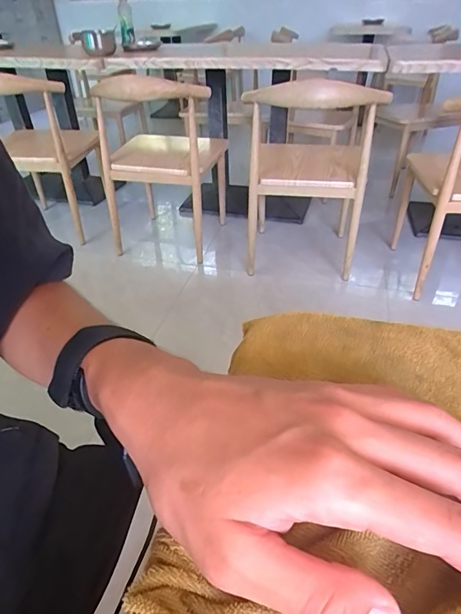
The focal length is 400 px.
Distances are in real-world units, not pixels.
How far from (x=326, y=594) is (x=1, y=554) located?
0.989 ft

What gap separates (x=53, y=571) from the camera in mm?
344

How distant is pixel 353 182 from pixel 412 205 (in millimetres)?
766

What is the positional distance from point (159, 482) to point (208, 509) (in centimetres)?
2.9

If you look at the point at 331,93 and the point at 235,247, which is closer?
the point at 331,93

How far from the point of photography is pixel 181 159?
6.403ft

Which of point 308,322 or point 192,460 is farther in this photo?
point 308,322

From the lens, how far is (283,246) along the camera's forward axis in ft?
6.179

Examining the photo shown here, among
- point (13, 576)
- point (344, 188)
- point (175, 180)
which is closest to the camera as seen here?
point (13, 576)

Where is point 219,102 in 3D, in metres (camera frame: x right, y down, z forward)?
(-0.058, -1.104, 2.157)

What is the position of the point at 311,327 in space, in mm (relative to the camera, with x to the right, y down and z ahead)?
(57, 14, 281)

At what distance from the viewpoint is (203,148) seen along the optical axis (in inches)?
78.08

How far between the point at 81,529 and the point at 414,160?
1749mm

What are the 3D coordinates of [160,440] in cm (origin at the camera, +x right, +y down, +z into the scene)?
(-3.1, 5.9, 17.5)

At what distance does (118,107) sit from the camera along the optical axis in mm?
2519

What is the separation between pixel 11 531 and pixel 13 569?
3.0 centimetres

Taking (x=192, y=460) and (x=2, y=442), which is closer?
(x=192, y=460)

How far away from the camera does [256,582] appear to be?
5.38 inches

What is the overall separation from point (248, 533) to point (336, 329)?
166 millimetres

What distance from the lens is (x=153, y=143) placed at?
2.220m

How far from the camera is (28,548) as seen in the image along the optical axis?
33.4cm

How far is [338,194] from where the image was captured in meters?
1.444

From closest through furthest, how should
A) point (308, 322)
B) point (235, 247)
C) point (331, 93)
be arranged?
point (308, 322) → point (331, 93) → point (235, 247)
